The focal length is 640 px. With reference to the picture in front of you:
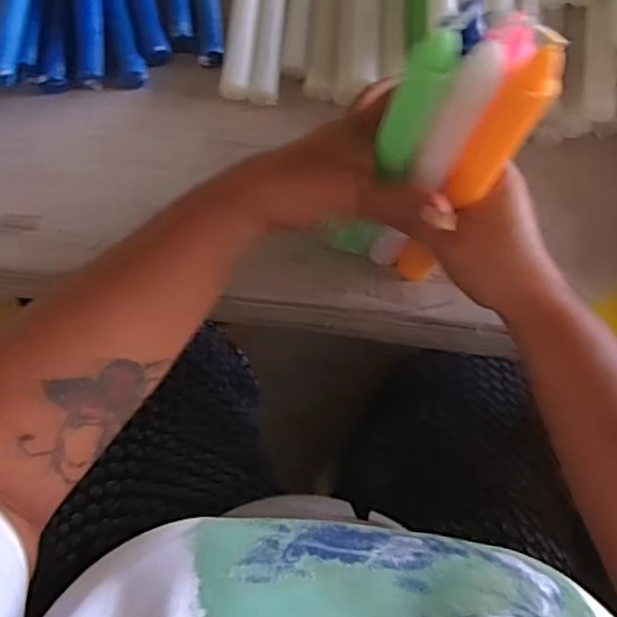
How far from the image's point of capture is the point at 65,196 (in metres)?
0.455

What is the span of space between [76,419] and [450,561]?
0.587ft

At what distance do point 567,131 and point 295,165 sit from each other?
25.8 cm

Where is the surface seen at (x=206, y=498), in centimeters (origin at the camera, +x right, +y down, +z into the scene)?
(-8.1, 14.5, 53.9)

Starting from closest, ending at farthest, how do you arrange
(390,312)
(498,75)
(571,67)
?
(498,75) → (390,312) → (571,67)

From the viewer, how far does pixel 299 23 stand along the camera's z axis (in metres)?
0.511

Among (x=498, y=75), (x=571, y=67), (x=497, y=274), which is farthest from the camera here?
(x=571, y=67)

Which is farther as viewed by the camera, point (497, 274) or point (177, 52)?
point (177, 52)

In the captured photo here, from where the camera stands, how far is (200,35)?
1.609ft

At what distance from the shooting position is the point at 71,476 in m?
0.324

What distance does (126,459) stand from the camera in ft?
1.741

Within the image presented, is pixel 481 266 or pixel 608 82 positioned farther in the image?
pixel 608 82

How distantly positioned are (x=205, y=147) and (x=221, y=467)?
261 mm

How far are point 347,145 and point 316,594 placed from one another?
0.212 meters

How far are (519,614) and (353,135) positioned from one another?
0.746ft

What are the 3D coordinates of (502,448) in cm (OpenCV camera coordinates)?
(16.2, 11.2, 57.7)

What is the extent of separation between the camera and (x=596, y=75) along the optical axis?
1.547ft

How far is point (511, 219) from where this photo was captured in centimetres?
36.5

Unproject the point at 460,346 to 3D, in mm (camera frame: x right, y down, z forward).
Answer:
(105, 23, 461)

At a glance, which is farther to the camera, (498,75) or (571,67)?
(571,67)

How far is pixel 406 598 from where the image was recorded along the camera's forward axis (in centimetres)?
28.2

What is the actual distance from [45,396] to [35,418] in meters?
0.010

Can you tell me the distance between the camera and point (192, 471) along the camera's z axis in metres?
0.541
